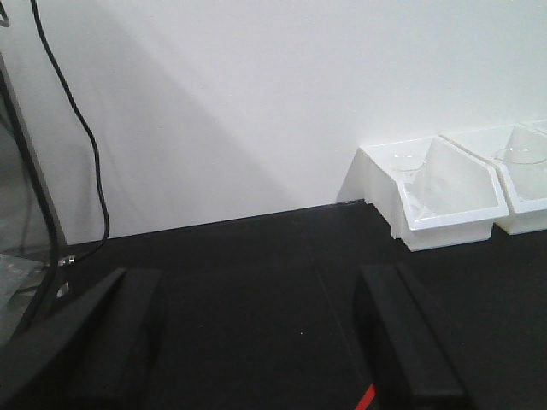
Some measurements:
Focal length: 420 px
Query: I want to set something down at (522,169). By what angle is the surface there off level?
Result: 59°
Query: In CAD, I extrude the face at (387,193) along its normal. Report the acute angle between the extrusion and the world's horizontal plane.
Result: 3°
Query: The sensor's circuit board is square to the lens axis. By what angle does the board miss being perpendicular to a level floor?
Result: 27°
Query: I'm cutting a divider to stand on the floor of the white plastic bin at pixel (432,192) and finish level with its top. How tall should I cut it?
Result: 10.4 cm
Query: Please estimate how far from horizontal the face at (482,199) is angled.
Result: 73°
